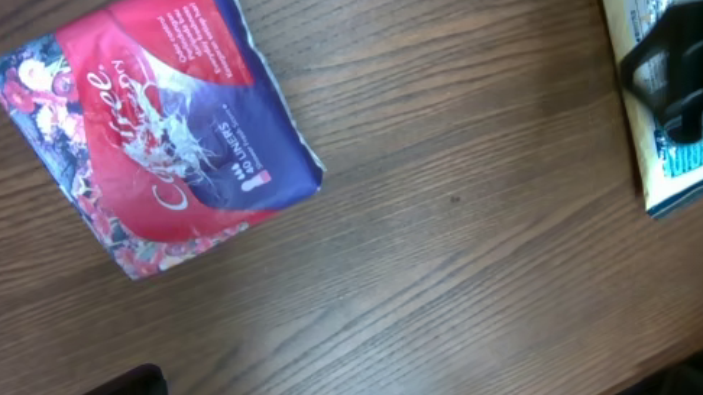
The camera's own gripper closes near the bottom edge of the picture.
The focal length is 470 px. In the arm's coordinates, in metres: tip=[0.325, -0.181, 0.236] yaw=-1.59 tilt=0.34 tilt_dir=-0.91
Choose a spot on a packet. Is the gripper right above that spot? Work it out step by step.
Packet: pixel (141, 99)
Where the gripper would land: (309, 191)
Gap right in the picture: about -0.085 m
Gap up in the picture: about 0.059 m
Picture right, in the arm's axes = (cos(yaw), sin(yaw)) = (cos(-1.59), sin(-1.59)) = (-0.019, -1.000)
Picture up, in the arm's axes = (-sin(yaw), cos(yaw)) = (1.000, -0.019)
Move = gap right * picture right + gap up * picture up = -0.085 * (-0.019, -1.000) + 0.059 * (1.000, -0.019) = (0.061, 0.084) m
Goal = tip + move = (0.325, -0.181) + (0.061, 0.084) = (0.386, -0.097) m
Distance to move = sqrt(0.061^2 + 0.084^2) = 0.104 m
Lined up (within 0.02 m)? 0.104 >= 0.02, so no
